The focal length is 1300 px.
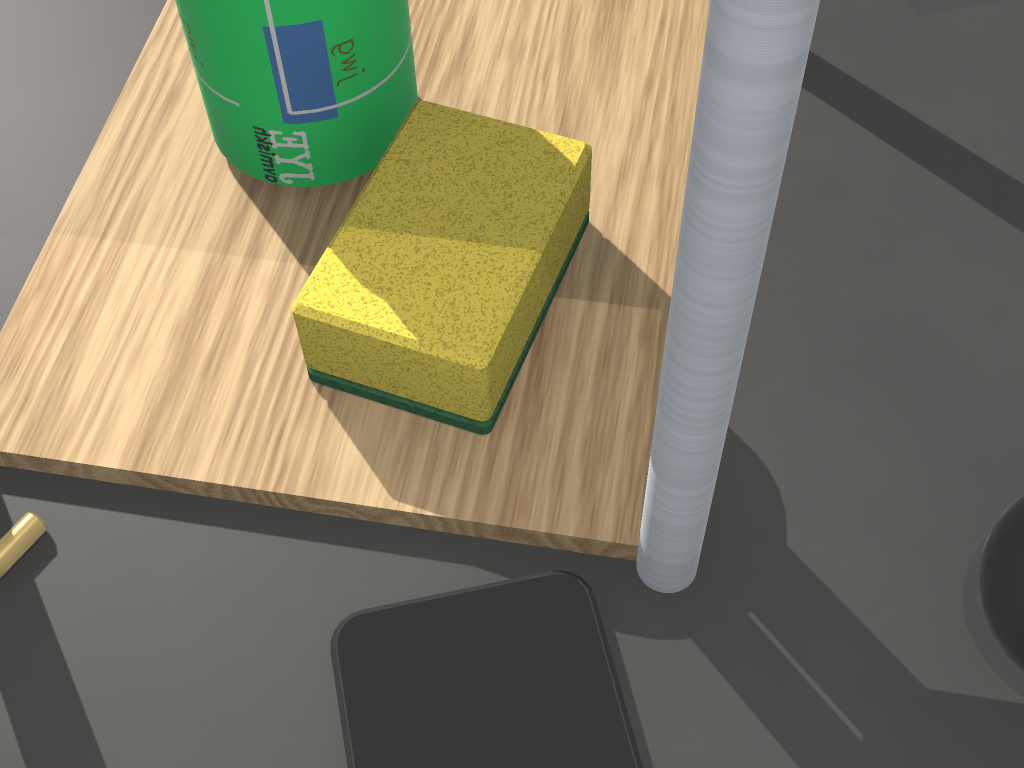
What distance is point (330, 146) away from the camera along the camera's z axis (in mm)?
409

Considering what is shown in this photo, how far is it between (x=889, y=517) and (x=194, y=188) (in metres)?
0.243

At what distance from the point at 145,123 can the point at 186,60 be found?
33 mm

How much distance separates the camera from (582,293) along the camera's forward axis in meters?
0.403

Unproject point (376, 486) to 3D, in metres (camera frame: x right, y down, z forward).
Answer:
(-0.038, 0.029, 0.364)

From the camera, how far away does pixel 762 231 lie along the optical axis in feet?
0.776

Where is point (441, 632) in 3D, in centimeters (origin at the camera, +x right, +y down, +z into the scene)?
(-1.8, 6.5, 33.9)

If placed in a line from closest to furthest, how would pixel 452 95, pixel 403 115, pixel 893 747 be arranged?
pixel 893 747, pixel 403 115, pixel 452 95

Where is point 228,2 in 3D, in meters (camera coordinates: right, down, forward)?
(-0.079, -0.107, 0.364)

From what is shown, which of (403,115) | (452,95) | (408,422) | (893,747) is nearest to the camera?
(893,747)

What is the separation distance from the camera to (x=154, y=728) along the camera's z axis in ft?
1.097

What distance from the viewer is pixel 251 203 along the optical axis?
16.79 inches

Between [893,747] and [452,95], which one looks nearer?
[893,747]

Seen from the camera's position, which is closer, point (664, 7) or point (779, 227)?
point (779, 227)

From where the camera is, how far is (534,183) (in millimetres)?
381

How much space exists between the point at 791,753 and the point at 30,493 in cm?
22.3

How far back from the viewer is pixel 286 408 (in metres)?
0.380

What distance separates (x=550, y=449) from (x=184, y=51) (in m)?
0.214

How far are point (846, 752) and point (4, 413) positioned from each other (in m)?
0.253

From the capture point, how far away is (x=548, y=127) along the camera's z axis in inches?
17.49

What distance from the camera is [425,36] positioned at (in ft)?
1.549

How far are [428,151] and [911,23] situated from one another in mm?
208
